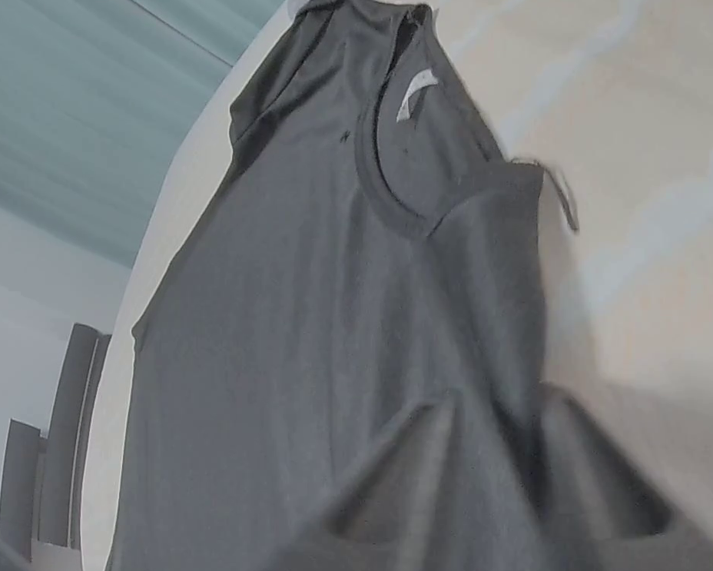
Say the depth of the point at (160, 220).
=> Approx. 0.963 m.
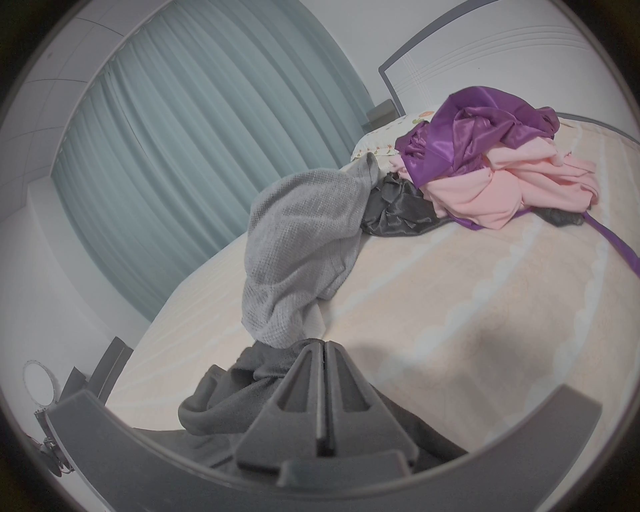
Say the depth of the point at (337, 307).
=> Approx. 0.173 m.
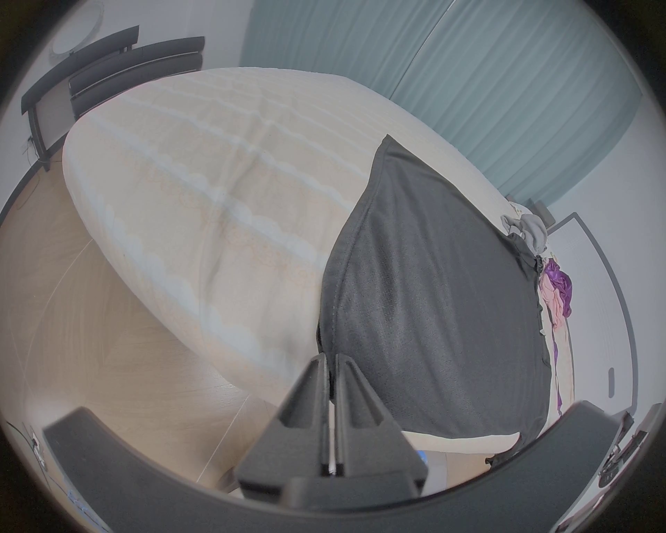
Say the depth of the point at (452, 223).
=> Approx. 0.254 m.
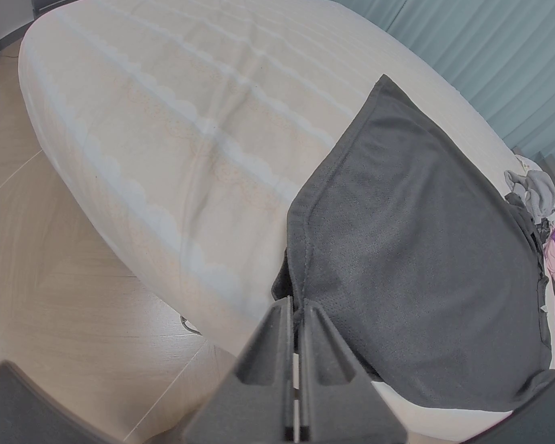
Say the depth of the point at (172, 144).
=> Approx. 0.139 m.
